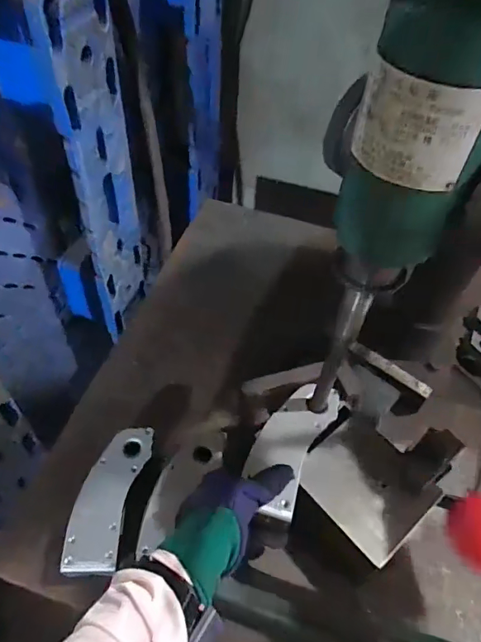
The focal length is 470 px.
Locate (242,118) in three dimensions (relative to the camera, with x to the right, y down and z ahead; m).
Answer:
(0.006, -0.595, 1.392)

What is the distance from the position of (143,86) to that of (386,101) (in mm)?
705

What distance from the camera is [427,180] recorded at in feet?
0.925

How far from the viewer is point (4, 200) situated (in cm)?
80.2

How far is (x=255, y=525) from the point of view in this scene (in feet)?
1.704

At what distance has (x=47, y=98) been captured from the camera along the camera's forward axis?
27.11 inches

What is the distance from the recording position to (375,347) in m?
0.699

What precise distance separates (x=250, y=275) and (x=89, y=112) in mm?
369

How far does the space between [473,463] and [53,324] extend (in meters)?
0.857

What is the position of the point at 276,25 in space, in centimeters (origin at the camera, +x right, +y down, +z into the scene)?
(9.0, -74.2, 118.6)

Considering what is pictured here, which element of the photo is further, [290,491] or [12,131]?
[12,131]

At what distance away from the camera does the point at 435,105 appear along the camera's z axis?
0.251 m

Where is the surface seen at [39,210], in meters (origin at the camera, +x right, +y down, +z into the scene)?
(-0.374, -0.205, 0.879)

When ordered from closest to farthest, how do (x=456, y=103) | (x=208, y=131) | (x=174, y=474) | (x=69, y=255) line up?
(x=456, y=103) < (x=174, y=474) < (x=69, y=255) < (x=208, y=131)

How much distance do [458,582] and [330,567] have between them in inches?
5.92

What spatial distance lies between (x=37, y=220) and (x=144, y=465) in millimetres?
535

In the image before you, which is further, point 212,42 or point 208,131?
point 208,131

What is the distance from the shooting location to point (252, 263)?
2.853 feet

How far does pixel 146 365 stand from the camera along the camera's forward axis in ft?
2.515

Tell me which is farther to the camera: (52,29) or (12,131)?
(12,131)

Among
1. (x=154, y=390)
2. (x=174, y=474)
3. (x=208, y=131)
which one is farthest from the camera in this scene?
(x=208, y=131)

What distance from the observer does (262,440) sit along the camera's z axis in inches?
21.04

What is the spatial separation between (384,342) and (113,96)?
1.892 ft
